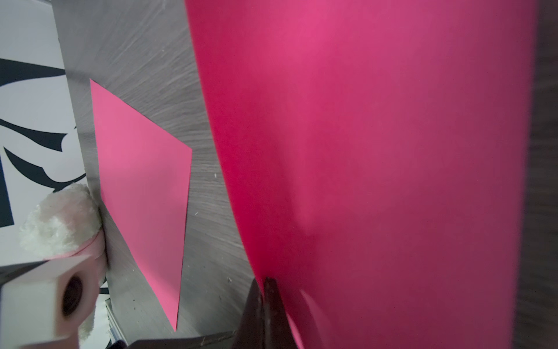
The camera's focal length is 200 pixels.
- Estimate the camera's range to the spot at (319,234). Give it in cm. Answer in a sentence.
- The distance between the lens and the spot at (319,234) is 8.8 cm.
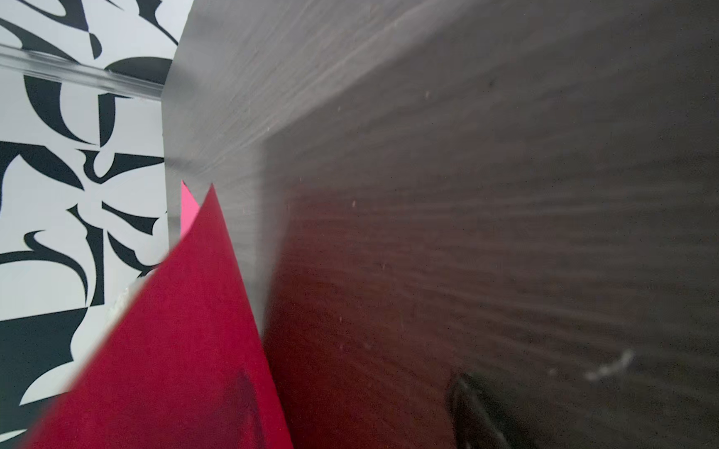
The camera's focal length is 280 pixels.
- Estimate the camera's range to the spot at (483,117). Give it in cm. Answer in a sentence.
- The distance between the lens and the spot at (483,117) is 8.9 cm.
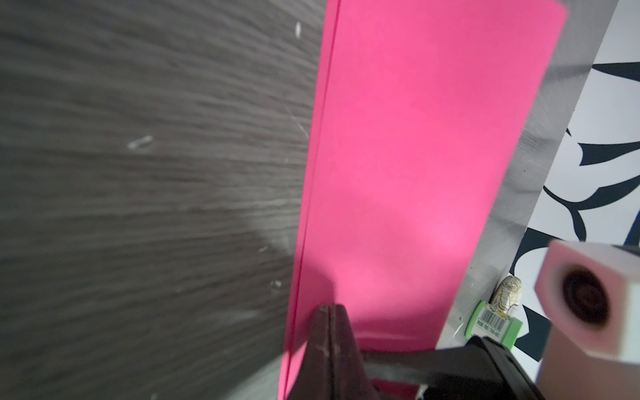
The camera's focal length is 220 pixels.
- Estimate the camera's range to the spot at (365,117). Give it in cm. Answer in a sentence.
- The distance between the lens and the spot at (365,117) is 7.3 cm.
